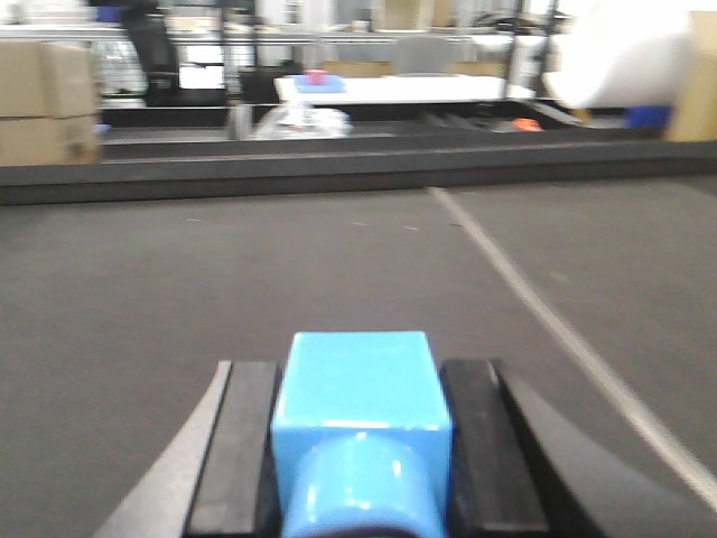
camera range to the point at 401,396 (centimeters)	10
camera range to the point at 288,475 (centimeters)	9
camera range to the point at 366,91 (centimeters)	224
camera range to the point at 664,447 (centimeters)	54
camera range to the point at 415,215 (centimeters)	103
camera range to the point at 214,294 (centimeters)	77
